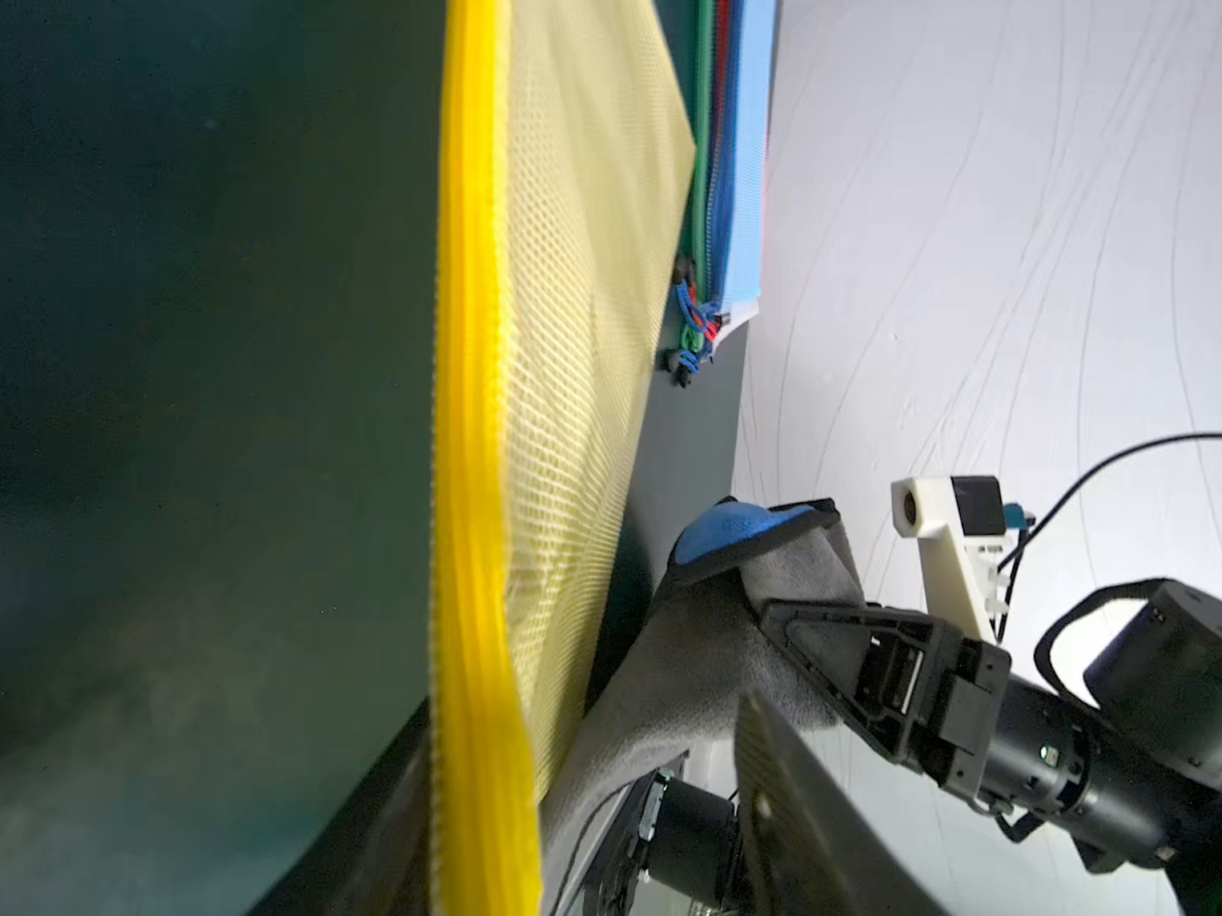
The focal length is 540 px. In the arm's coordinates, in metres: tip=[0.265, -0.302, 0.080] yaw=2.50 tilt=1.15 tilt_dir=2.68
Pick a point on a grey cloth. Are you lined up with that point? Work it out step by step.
Grey cloth: pixel (703, 653)
Spot straight below the gripper: (319, 619)
Error right in the picture: about 0.167 m
Error up in the picture: about -0.116 m
Picture right, in the arm's axes = (cos(yaw), sin(yaw)) = (cos(2.50), sin(2.50)) = (-0.801, 0.598)
Picture up, in the arm's axes = (-sin(yaw), cos(yaw)) = (-0.598, -0.801)
Move = error right * picture right + error up * picture up = 0.167 * (-0.801, 0.598) + (-0.116) * (-0.598, -0.801) = (-0.064, 0.193) m
New position = tip + move = (0.265, -0.302) + (-0.064, 0.193) = (0.201, -0.109) m
Length of the move = sqrt((-0.064)^2 + 0.193^2) = 0.203 m
Lined up (within 0.02 m)? 0.203 >= 0.02, so no
